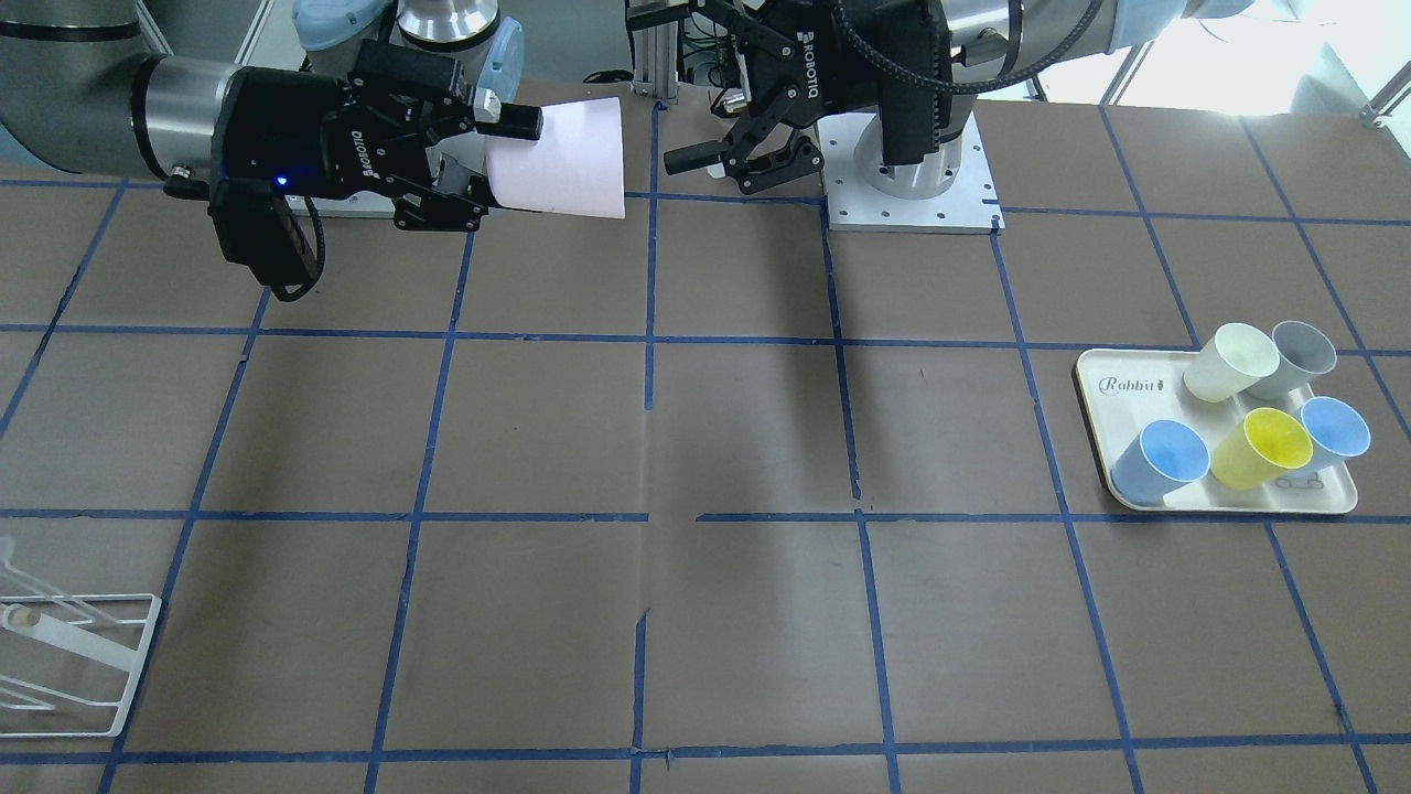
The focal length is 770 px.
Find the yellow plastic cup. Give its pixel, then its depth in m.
(1271, 442), 0.880 m
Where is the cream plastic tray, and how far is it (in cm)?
(1123, 393), 95.9 cm
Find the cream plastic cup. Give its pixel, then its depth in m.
(1238, 355), 0.938 m
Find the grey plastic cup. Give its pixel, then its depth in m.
(1303, 354), 0.937 m
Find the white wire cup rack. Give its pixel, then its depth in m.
(67, 664), 0.744 m
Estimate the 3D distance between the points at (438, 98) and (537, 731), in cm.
57.5
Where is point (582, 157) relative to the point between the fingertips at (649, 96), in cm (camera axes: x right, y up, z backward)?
-4.1, -4.2, 1.2
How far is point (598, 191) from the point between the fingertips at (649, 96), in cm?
6.9
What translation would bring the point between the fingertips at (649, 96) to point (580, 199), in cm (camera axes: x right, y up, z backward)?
-4.5, -6.4, -0.6
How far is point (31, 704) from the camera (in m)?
0.710
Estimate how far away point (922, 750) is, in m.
0.746
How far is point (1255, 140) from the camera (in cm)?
120.8
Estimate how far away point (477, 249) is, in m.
1.034
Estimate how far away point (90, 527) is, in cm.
81.4
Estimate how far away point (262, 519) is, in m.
0.831
